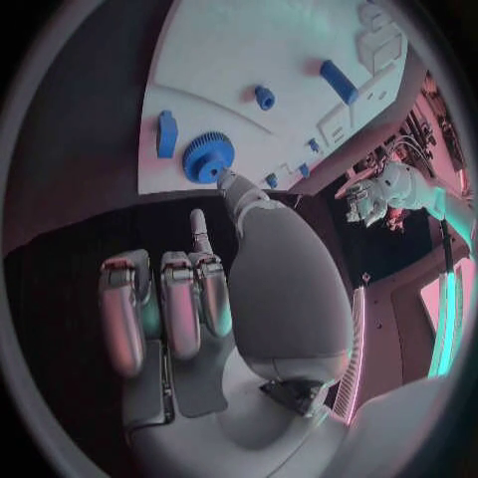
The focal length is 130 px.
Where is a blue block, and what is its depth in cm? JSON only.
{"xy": [166, 134], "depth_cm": 7.4}
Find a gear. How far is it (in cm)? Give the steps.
Pixel: (207, 158)
Opposite edges: (187, 178), (227, 138)
Apparent size = sqrt((227 - 187)^2 + (178 - 138)^2) = 57 px
Real size ≈ 5.6 cm
Distance from the camera = focal length * real size / apparent size = 130 * 5.6 / 57 = 12.8 cm
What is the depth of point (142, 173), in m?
0.118
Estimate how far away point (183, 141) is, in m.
0.114
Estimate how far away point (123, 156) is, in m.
0.092
